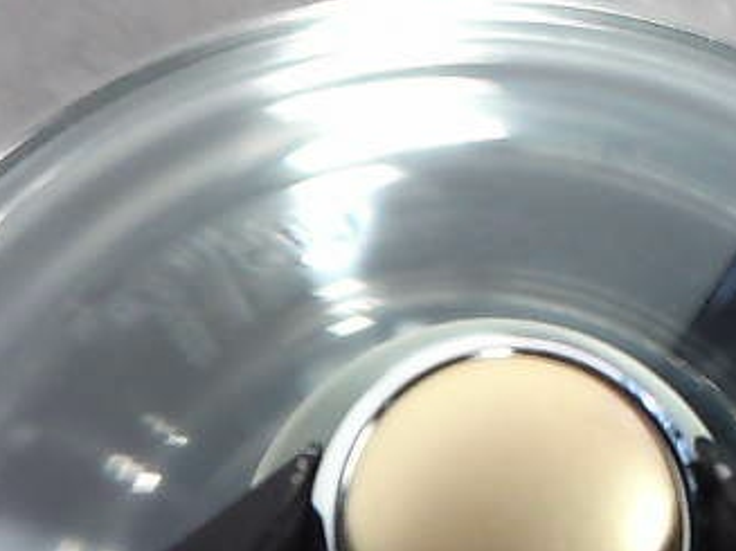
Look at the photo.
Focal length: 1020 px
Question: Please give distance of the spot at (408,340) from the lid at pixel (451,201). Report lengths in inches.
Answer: 2.4

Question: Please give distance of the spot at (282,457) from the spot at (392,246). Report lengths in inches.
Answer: 2.3

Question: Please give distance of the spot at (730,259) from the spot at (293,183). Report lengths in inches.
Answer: 3.3

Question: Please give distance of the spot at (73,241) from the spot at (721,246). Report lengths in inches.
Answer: 4.7

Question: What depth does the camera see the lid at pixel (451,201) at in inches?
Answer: 7.8

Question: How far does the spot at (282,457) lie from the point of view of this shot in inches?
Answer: 6.2

